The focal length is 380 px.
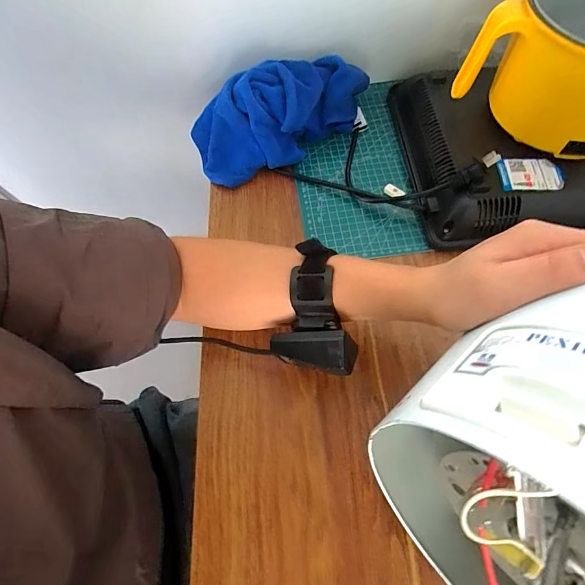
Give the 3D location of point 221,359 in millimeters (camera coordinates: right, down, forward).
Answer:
(-70, 64, 384)

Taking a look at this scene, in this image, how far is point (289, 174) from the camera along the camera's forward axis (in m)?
0.475

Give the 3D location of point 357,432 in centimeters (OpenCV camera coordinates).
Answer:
(5.9, 12.5, 35.5)

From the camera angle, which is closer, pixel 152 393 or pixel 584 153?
pixel 584 153

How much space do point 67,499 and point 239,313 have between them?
0.581ft

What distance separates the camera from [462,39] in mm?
496

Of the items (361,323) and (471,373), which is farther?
(361,323)

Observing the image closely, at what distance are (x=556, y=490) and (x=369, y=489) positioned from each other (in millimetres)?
223

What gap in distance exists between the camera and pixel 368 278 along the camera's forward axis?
0.956ft

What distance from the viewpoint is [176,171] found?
0.659 m

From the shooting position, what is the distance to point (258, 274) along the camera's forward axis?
316 mm

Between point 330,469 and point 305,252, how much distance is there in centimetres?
18.9

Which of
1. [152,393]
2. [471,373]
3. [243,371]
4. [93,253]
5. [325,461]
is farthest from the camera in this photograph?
[152,393]

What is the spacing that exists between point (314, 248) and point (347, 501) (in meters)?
0.212

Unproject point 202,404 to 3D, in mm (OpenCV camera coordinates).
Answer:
(-85, 104, 371)

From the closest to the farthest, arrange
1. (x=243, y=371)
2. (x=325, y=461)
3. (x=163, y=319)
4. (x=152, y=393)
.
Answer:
(x=163, y=319)
(x=325, y=461)
(x=243, y=371)
(x=152, y=393)

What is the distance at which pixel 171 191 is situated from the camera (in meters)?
0.700

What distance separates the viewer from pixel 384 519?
0.325m

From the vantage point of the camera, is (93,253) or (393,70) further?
(393,70)

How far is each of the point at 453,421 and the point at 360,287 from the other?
0.137m

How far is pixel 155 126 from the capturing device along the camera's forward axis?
577 millimetres

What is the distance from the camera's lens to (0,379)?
213 mm

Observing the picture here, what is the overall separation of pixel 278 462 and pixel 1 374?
22.4 centimetres
